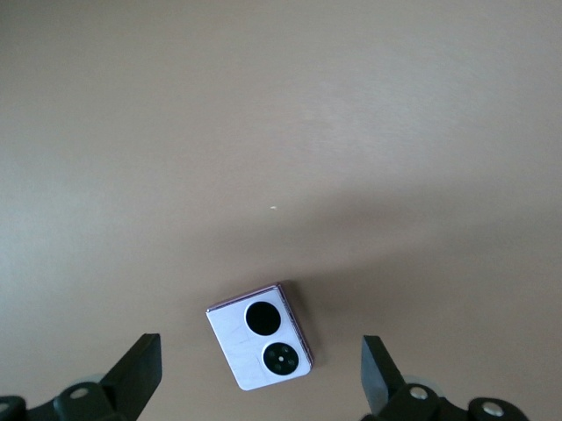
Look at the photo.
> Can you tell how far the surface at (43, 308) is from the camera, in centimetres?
approximately 36.4 centimetres
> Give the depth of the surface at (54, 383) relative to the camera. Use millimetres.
approximately 376 millimetres
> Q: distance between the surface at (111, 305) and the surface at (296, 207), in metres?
approximately 0.219 metres
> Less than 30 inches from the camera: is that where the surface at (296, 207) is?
yes
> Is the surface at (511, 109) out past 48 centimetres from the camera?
no
